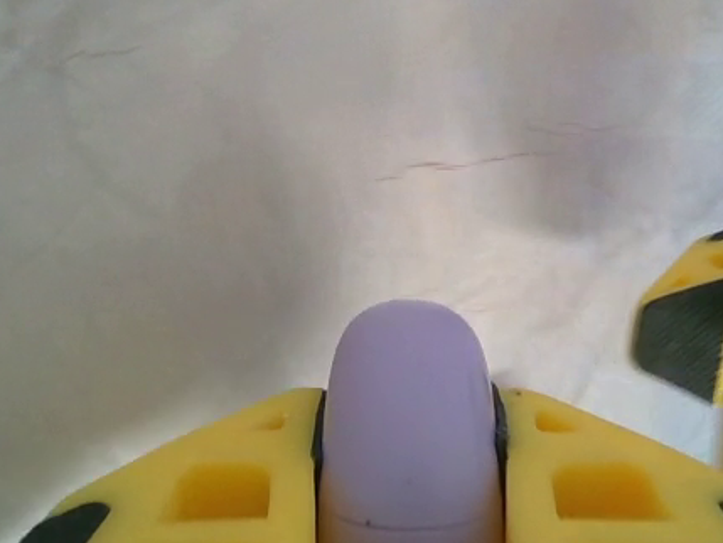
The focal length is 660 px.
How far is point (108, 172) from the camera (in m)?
0.088
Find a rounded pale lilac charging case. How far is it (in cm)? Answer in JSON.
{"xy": [408, 415], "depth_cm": 6.7}
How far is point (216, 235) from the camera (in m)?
0.101
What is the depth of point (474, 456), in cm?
6.7
